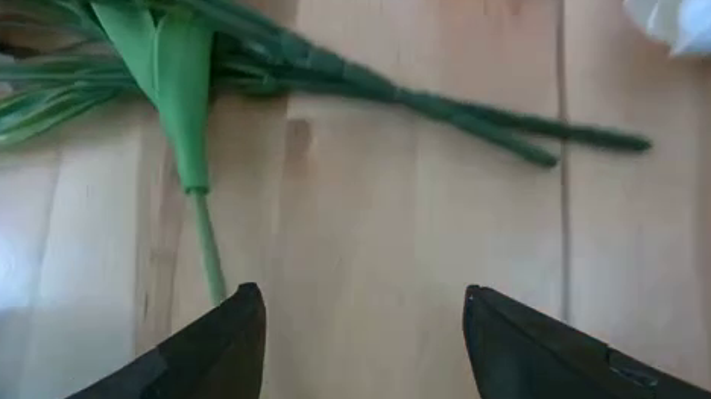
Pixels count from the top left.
* **camera range to the tabletop located at <380, 246>:** 15.0 centimetres
* **camera range to the surface at <306, 146>:** 16.1 centimetres
* **camera range to the surface at <690, 175>:** 14.2 centimetres
* **camera range to the thin green stem located at <211, 270>:** 15.4 centimetres
* **camera range to the surface at <303, 396>:** 14.3 centimetres
* **camera range to the surface at <570, 141>:** 14.9 centimetres
* **distance from the thin green stem located at <211, 270> to the surface at <110, 58>:** 8.5 centimetres
* **dist the surface at <690, 175> to the tabletop located at <380, 246>:** 8.8 centimetres
